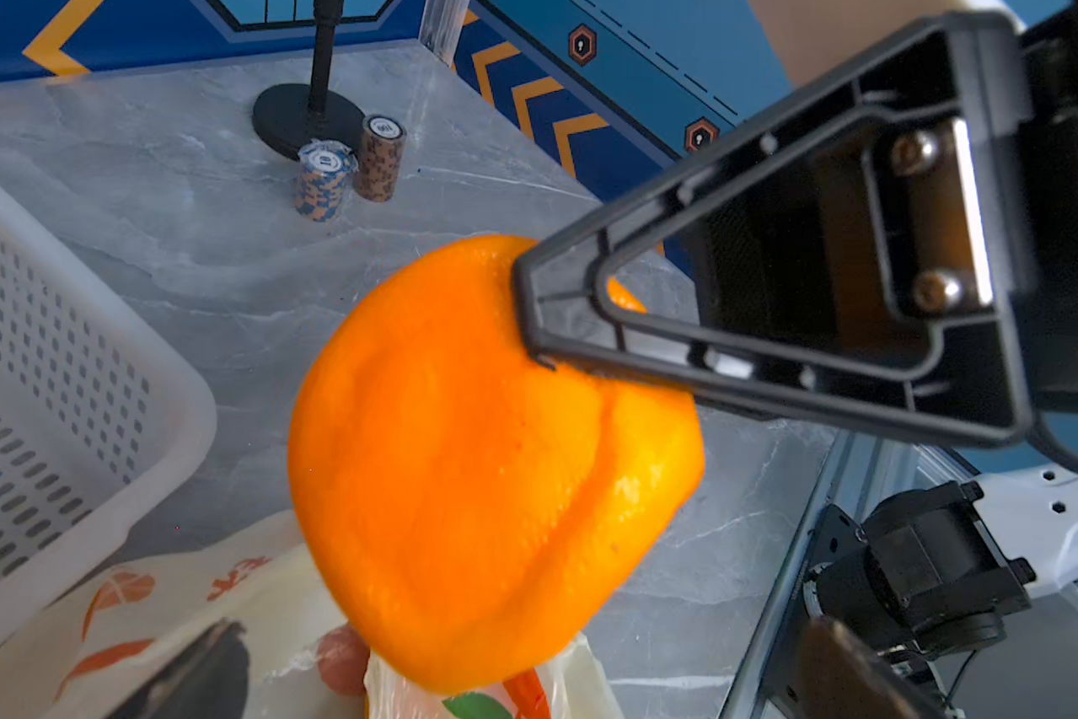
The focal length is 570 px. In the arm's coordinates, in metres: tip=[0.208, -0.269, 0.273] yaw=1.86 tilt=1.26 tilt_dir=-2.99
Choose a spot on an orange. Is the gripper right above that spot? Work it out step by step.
Orange: at (491, 481)
Where the gripper would land: (521, 658)
Gap right in the picture ≈ -0.014 m
Gap up in the picture ≈ 0.017 m
Picture right, in the arm's axes = (cos(yaw), sin(yaw)) = (cos(1.86), sin(1.86)) = (-0.285, 0.958)
Picture up, in the arm's axes = (-sin(yaw), cos(yaw)) = (-0.958, -0.285)
Move = gap right × picture right + gap up × picture up = -0.014 × (-0.285, 0.958) + 0.017 × (-0.958, -0.285) = (-0.012, -0.018) m
New position = tip + move = (0.208, -0.269) + (-0.012, -0.018) = (0.196, -0.287) m
Length of the move = √((-0.012)² + (-0.018)²) = 0.022 m
Lined up (within 0.02 m)? 0.022 ≥ 0.02, so no
